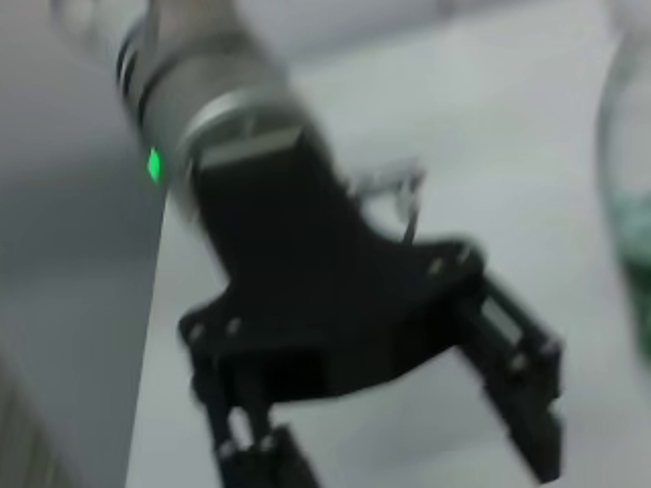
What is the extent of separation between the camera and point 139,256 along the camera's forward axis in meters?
0.92

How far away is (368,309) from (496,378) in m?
0.04

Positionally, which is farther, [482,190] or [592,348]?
[482,190]

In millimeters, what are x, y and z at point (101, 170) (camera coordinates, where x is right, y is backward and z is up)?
(-159, -876, 52)

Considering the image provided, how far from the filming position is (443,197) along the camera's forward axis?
0.64m

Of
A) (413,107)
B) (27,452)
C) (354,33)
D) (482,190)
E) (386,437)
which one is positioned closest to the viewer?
(386,437)

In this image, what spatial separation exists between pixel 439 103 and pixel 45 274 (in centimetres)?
35.1

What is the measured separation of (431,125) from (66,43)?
0.872 ft

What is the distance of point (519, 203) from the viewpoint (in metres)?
0.61

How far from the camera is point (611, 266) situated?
0.55 m

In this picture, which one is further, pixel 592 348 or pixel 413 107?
pixel 413 107

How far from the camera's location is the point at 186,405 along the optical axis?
552mm

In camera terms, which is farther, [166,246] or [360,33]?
[360,33]

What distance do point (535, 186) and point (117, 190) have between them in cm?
36.5

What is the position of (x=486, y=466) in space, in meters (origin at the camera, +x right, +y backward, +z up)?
(0.061, -0.467, -0.085)

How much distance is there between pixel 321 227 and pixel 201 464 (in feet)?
0.62

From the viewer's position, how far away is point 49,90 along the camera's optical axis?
0.84 metres

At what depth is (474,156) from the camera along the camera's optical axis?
666 millimetres

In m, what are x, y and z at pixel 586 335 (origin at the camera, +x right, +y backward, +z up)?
(0.109, -0.515, -0.038)

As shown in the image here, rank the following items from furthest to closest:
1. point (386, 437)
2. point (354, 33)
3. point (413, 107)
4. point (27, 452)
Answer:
point (27, 452), point (354, 33), point (413, 107), point (386, 437)

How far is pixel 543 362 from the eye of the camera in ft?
1.15

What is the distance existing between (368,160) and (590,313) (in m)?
0.21

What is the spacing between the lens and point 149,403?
563 mm
